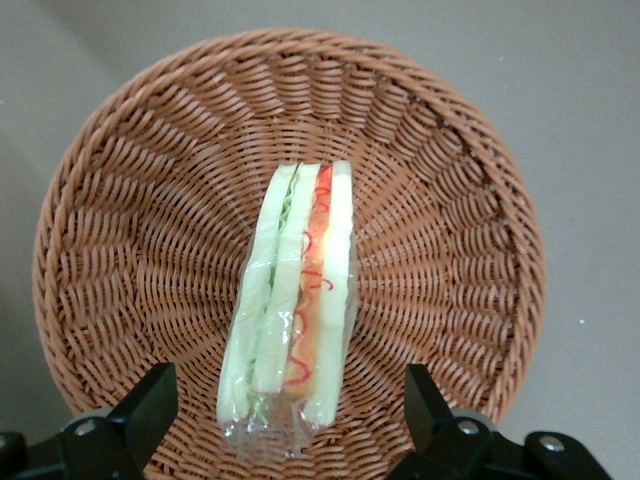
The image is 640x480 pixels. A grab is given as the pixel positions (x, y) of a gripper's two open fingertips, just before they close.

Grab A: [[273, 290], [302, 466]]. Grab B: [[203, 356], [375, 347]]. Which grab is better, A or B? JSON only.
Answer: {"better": "B", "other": "slips"}

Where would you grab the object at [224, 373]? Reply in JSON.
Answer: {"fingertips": [[204, 329], [373, 324]]}

